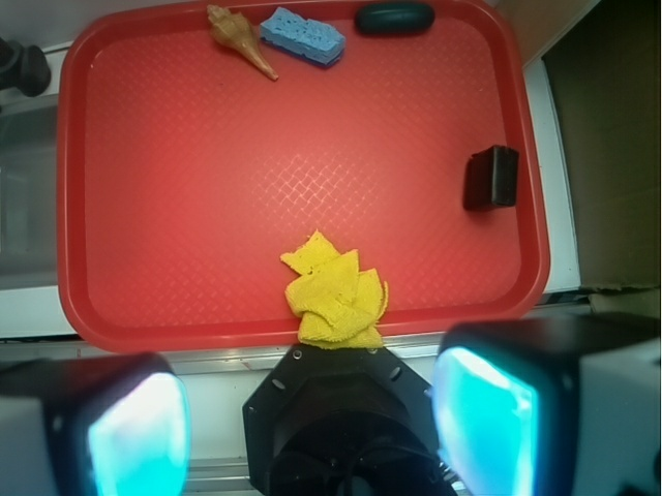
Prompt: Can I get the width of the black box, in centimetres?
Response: Around 4.3 cm, I'd say.

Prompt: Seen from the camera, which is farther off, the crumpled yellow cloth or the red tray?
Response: The red tray is farther.

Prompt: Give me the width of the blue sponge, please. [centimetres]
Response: Around 3.4 cm across.

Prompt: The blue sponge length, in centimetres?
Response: Probably 7.7 cm.

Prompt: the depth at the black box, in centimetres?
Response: Roughly 27.5 cm from the viewpoint.

